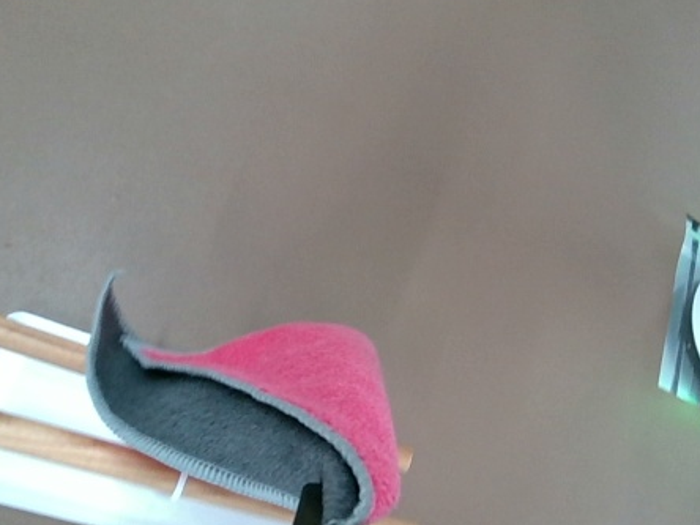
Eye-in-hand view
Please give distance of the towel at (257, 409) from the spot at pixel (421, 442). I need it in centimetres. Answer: Approximately 28.5 centimetres
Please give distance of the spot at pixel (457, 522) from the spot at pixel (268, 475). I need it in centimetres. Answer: Approximately 31.0 centimetres
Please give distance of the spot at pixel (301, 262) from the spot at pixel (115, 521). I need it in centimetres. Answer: Approximately 21.1 centimetres
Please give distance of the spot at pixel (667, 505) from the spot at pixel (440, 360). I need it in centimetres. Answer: Approximately 25.0 centimetres
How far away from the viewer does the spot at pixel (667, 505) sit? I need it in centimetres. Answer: Approximately 51.4 centimetres
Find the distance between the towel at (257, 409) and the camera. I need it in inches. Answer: Approximately 7.6 inches
